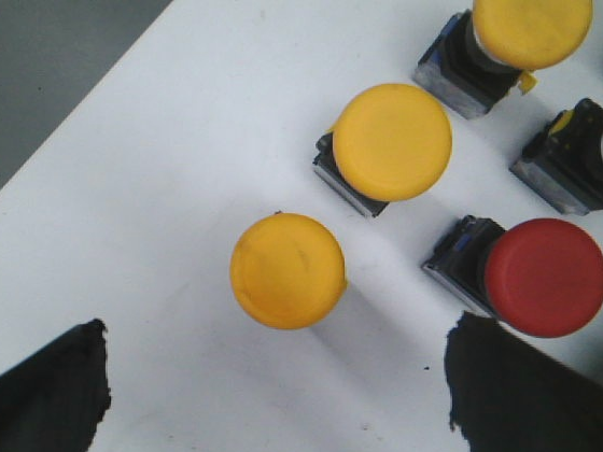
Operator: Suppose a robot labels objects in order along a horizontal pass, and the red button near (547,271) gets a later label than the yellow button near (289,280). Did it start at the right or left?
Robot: Left
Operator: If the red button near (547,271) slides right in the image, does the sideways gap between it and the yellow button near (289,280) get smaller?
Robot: No
